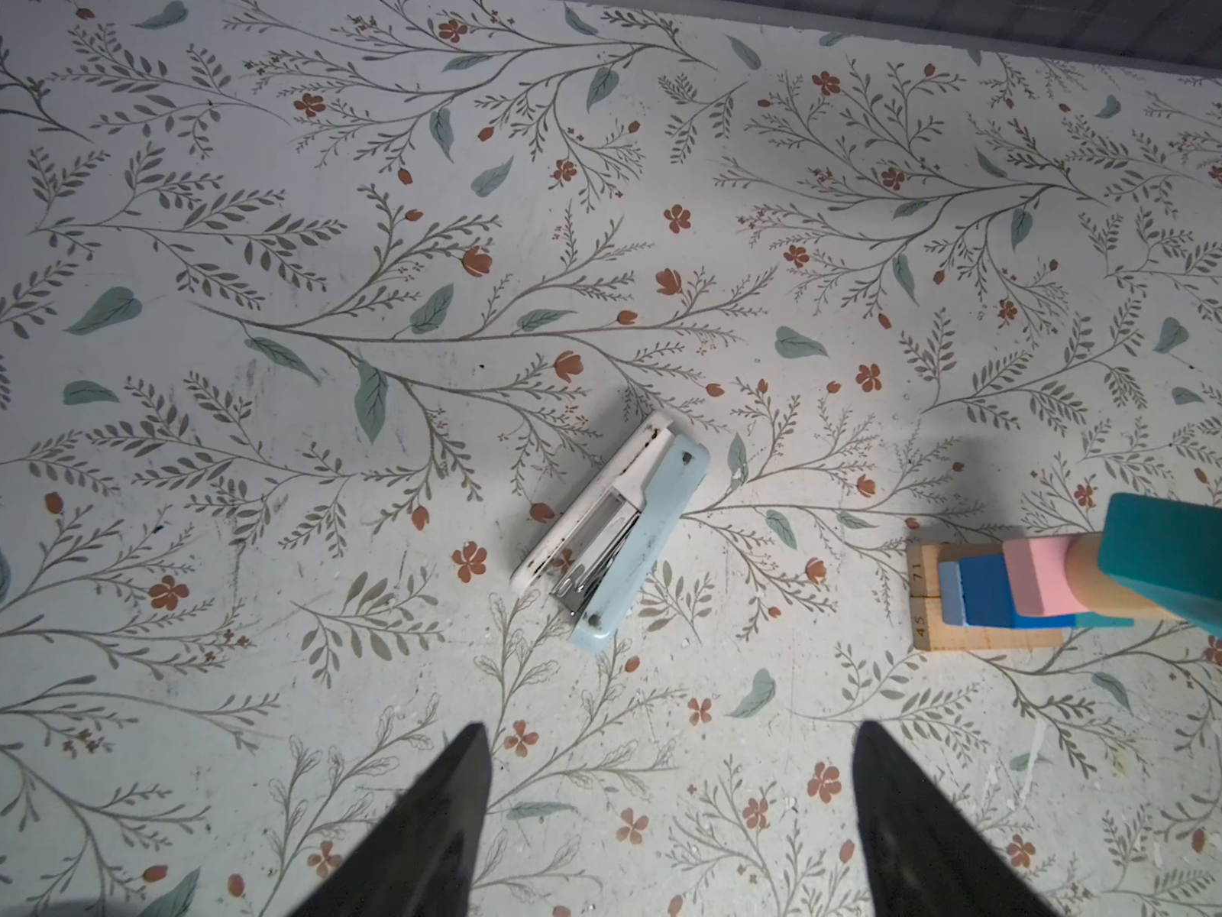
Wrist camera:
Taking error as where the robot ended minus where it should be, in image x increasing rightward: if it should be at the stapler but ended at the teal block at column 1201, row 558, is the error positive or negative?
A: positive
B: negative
A: positive
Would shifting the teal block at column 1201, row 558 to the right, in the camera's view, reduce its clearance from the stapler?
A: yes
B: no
B: no
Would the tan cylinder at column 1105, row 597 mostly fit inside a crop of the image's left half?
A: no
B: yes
A: no
